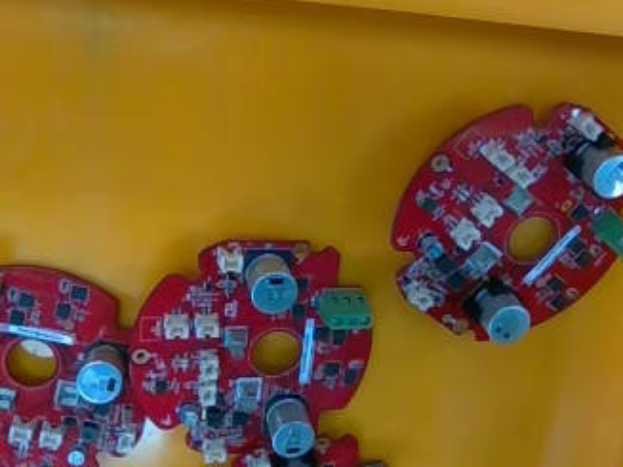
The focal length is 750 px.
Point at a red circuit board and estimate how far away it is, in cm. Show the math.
Position in the image: (460, 222)
Endpoints: (431, 315), (599, 122)
Span in pixels = √((599 - 431)² + (315 - 122)²) = 256 px
Physical span ≈ 8.9 cm
Distance = focal length × physical span / span in pixels = 750 × 8.9 / 256 = 26.1 cm
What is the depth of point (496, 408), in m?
0.30
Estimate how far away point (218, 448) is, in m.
0.29
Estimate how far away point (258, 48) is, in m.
0.25
